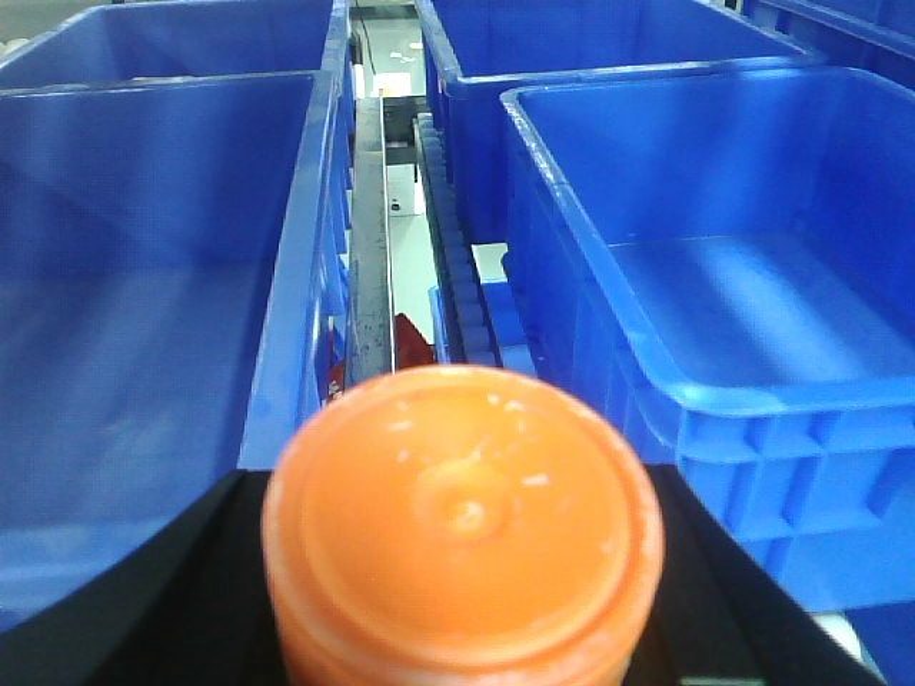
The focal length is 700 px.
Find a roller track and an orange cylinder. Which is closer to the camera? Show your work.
Roller track: pixel (458, 272), depth ≈ 65.1 cm
Orange cylinder: pixel (463, 500), depth ≈ 8.2 cm
Comparison: 8.2 < 65.1
Closer to the camera: orange cylinder
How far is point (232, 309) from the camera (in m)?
0.58
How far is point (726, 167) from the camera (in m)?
0.65
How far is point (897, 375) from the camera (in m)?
0.52
